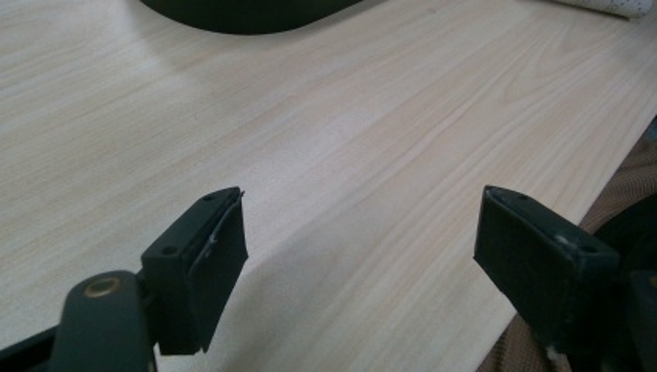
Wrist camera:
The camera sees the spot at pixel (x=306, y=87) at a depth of 17.9 centimetres.
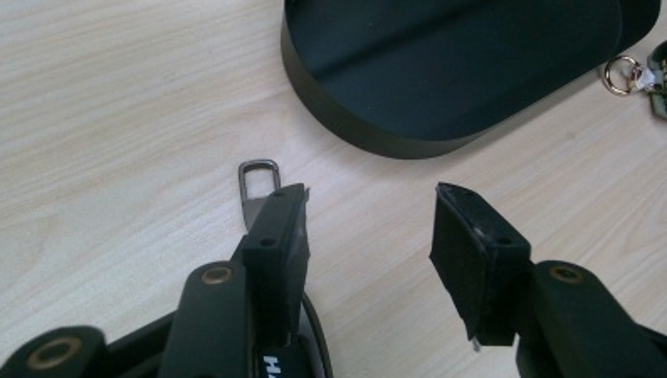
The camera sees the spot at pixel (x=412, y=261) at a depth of 20.0 centimetres.
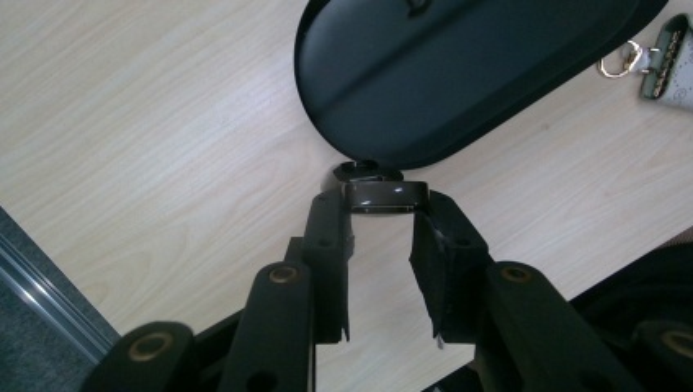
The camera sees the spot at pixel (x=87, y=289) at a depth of 30.4 centimetres.
